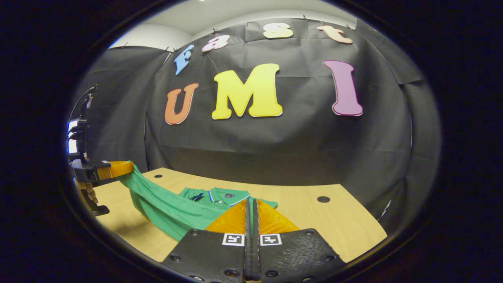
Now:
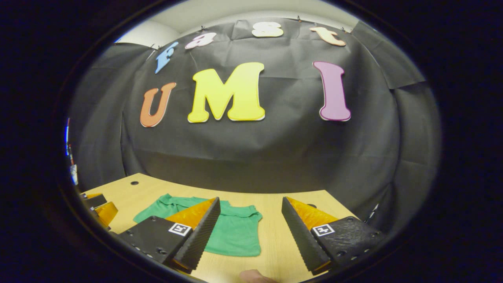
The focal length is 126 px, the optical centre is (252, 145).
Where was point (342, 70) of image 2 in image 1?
[351, 68]
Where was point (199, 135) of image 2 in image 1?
[223, 130]
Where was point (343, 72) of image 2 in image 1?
[352, 69]
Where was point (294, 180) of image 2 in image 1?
[310, 173]
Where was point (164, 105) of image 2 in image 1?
[188, 104]
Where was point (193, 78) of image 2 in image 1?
[214, 79]
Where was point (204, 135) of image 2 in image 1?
[227, 130]
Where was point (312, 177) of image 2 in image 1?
[327, 170]
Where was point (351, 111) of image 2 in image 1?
[363, 106]
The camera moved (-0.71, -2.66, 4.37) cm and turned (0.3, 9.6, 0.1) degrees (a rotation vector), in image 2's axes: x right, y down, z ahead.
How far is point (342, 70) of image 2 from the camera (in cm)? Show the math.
Same point in image 1: (351, 68)
Lens distortion: too large to triangulate
Depth ≈ 35.4 cm
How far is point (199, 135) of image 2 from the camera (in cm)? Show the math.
Same point in image 1: (223, 130)
Lens distortion: small
Corrected for the turn = (223, 130) rotated by (-0.3, -9.6, -0.1) degrees = (200, 130)
Shift in y = 130 - 135 = -5 px, too small to triangulate
Depth ≈ 50.6 cm
